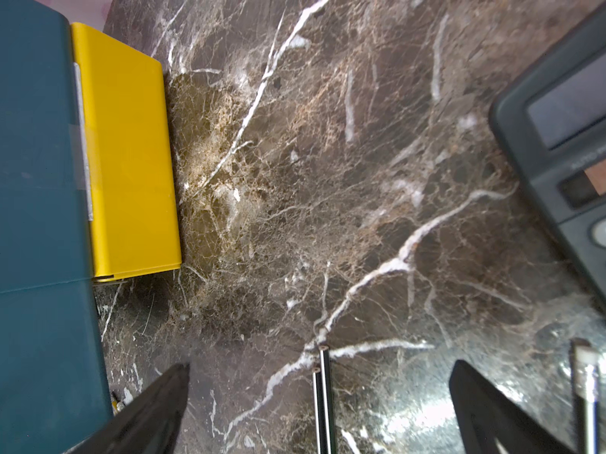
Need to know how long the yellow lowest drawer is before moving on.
20.6 centimetres.
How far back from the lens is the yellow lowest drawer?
22.7 centimetres.
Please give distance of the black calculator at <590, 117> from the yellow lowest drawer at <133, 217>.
29.0 centimetres.
